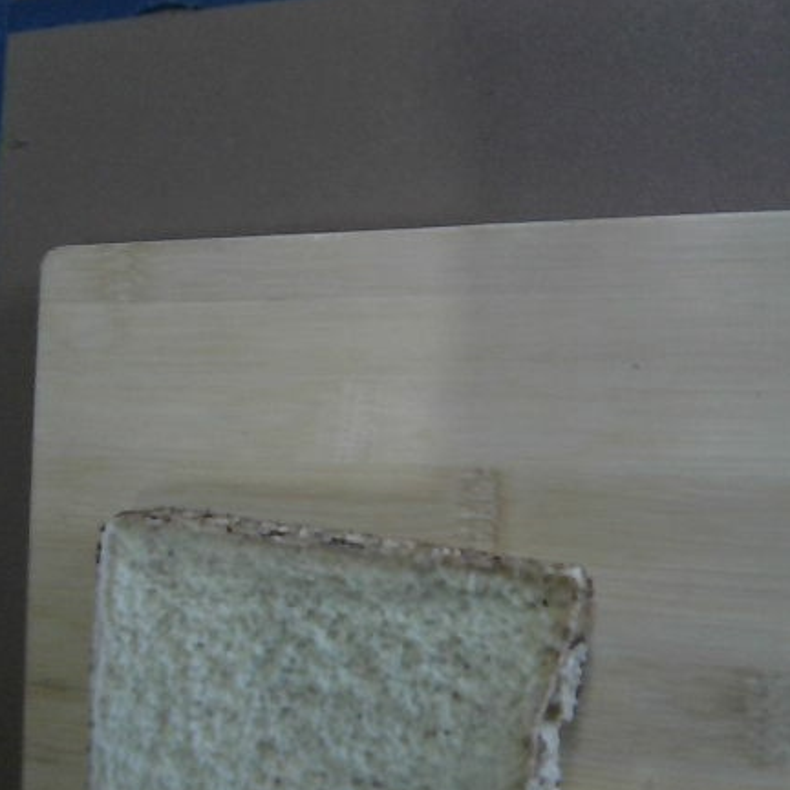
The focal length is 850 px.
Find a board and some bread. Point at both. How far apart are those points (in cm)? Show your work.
Board: pixel (743, 414), depth: about 17.5 cm
Bread: pixel (315, 697), depth: about 17.0 cm
Offset in the image plane: about 10.5 cm
Depth offset = 17.5 - 17.0 = 0.5 cm
Total distance = sqrt(offset in the image plane^2 + depth offset^2) = sqrt(10.5^2 + 0.5^2) = 10.5 cm
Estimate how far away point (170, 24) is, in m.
0.23
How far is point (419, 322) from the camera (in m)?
0.19
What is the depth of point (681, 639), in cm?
17.4
